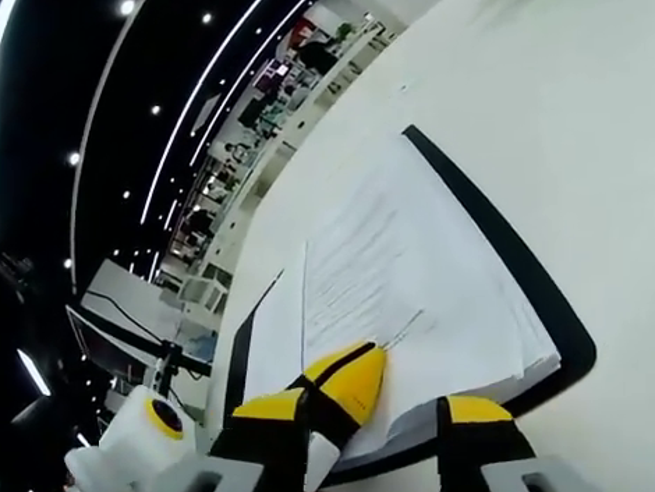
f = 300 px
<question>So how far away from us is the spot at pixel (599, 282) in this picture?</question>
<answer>About 9 cm from the camera.</answer>
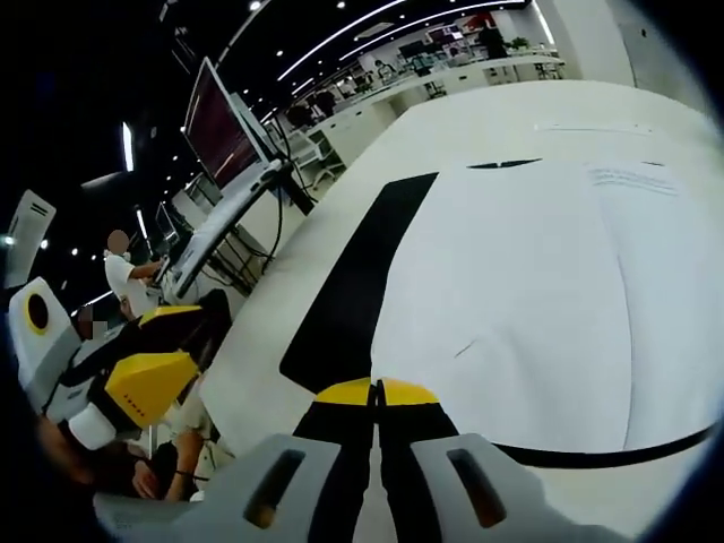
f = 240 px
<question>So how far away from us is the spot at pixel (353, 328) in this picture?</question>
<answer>About 21 cm from the camera.</answer>
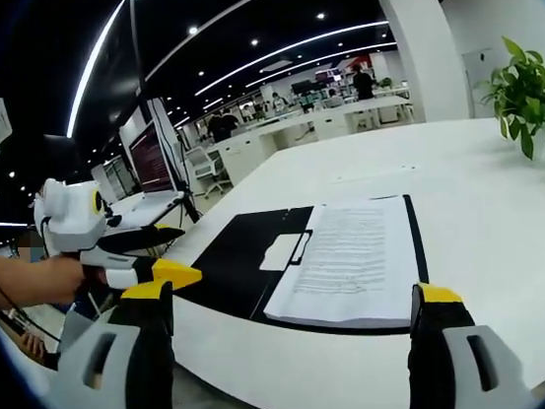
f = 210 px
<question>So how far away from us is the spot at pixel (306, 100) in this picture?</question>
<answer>About 515 cm from the camera.</answer>
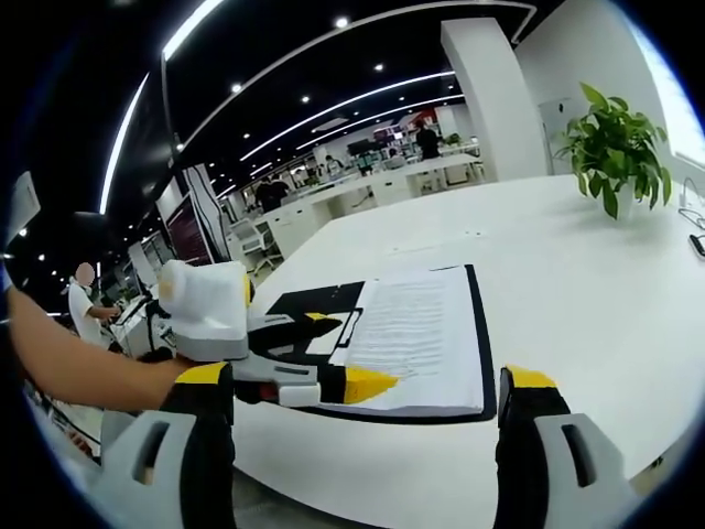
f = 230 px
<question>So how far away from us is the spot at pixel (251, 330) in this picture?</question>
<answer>About 20 cm from the camera.</answer>
